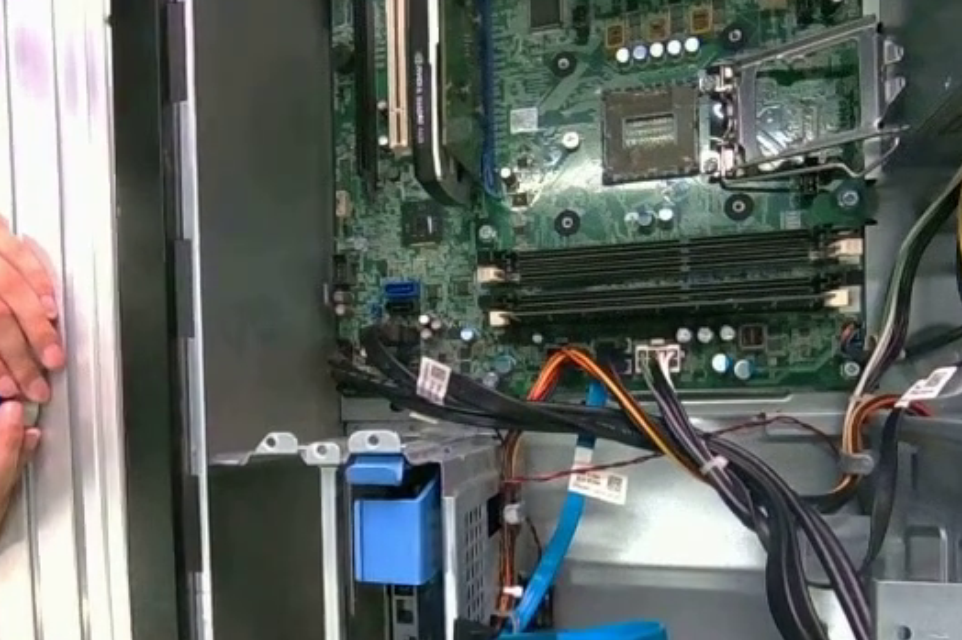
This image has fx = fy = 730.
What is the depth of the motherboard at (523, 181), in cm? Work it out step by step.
Physical size: about 24.7 cm
Edge pixels: (336, 181), (867, 181)
Size in pixels = 867 - 336 = 531 px
Depth = focal length * physical size / size in pixels = 730 * 24.7 / 531 = 34.0 cm
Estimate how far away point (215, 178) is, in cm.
25.1
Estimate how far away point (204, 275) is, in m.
0.240
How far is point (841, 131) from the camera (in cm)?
30.7
